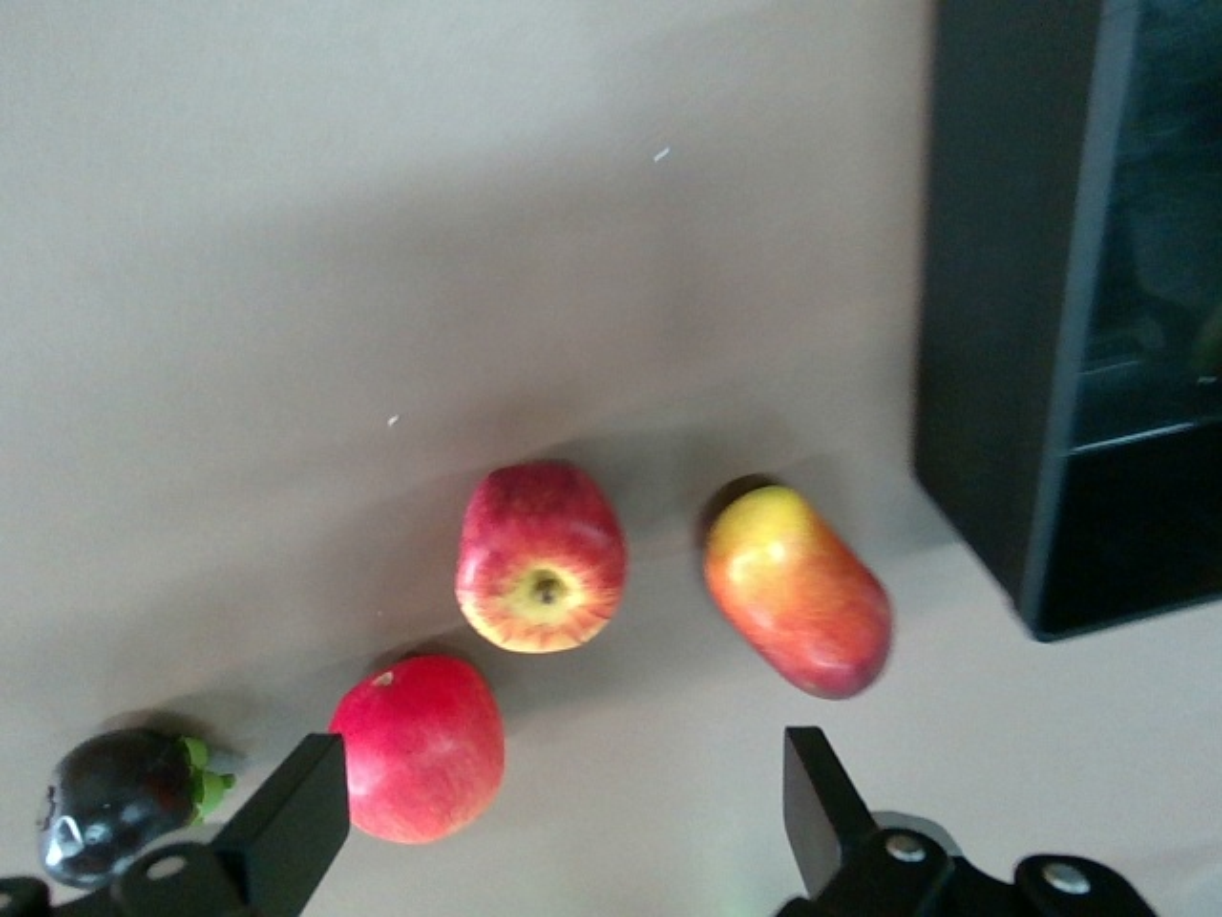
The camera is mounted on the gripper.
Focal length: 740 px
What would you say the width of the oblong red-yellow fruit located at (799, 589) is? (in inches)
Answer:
2.3 inches
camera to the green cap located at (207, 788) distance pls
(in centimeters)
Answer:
33.9 centimeters
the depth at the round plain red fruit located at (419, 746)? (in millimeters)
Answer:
300 millimeters
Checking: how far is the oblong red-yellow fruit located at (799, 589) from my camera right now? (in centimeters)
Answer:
30.1 centimeters
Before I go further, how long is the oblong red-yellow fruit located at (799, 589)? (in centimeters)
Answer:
10.0 centimeters
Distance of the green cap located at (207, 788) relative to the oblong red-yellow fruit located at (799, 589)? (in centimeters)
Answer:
28.4 centimeters
